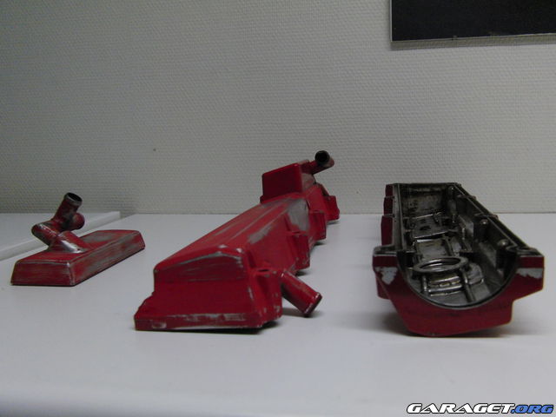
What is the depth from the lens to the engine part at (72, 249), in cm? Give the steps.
Edge pixels: (10, 282), (144, 241)
Actual size parallel to the image plane: about 14.6 cm
Apparent size = sqrt((144 - 10)^2 + (282 - 241)^2) = 140 px
Focal length: about 580 px
Distance = focal length * actual size / apparent size = 580 * 14.6 / 140 = 60.5 cm
